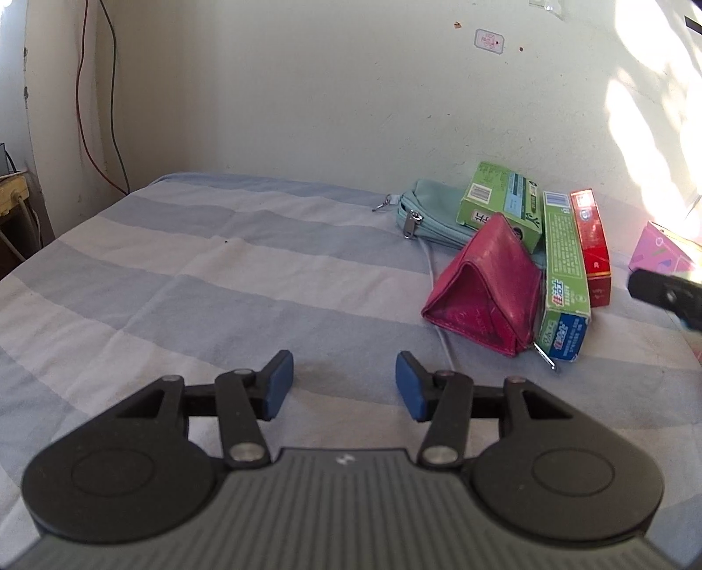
distance from camera to the spot at (528, 333) (centimetres):
17.3
straight-line distance the spot at (528, 333) to the spot at (75, 365) (centimetres):
27.2
camera depth of the spot at (258, 333) (centimetres):
18.1
measured depth of the spot at (75, 365) (centimetres):
14.0
camera-nearest of the spot at (614, 341) and the spot at (504, 22):
spot at (614, 341)
the spot at (258, 145) camera range (centimetres):
38.8
the spot at (208, 338) distance to camera (centimetres):
17.3
